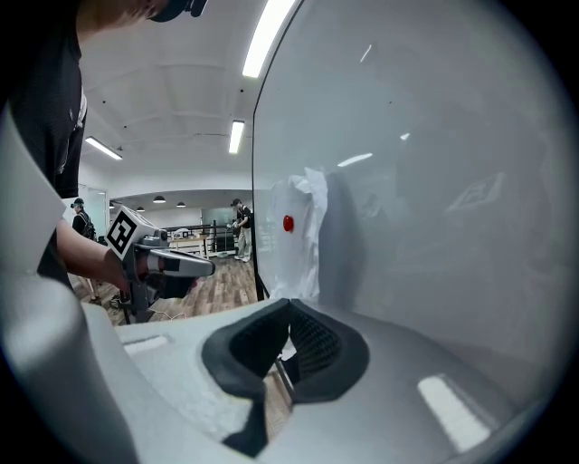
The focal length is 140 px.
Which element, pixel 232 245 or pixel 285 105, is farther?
pixel 232 245

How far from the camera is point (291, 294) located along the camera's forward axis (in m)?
0.237

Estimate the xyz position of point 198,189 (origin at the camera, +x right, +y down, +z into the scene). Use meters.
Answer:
(-2.573, -1.145, 3.346)

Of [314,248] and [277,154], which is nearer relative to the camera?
[314,248]

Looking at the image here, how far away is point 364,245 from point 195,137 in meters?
4.506

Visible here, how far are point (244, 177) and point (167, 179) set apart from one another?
7.429ft

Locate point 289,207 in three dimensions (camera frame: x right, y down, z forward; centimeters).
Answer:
(-0.2, -4.1, 24.4)

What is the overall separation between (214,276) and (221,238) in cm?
201.7

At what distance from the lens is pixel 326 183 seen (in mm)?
125

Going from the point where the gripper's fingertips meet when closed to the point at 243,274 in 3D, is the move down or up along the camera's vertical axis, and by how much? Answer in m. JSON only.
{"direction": "down", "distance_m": 0.915}

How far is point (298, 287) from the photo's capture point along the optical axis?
0.687 ft

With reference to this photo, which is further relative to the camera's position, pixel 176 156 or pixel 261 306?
pixel 176 156

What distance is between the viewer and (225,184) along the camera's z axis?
3553 millimetres

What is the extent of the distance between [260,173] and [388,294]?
528 millimetres

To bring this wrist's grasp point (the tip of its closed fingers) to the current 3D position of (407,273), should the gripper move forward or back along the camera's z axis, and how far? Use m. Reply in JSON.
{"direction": "back", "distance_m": 0.033}

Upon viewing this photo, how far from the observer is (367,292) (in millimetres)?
104

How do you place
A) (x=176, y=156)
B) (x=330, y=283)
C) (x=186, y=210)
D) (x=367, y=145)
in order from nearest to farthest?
(x=367, y=145), (x=330, y=283), (x=176, y=156), (x=186, y=210)

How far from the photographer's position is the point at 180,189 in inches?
124.33

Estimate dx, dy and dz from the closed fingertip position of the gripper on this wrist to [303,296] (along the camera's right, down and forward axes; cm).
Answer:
(2.5, 3.5, 6.4)

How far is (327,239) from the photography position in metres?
0.154

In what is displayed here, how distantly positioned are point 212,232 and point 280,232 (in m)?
4.865

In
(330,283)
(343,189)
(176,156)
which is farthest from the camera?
(176,156)

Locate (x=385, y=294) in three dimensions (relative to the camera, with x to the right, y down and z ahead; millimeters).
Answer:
(74, 49, 88)

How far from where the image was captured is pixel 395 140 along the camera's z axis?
7.3 cm

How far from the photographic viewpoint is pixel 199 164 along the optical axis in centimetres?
315.7

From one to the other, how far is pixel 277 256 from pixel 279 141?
0.279 meters

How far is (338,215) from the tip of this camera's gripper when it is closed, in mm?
94
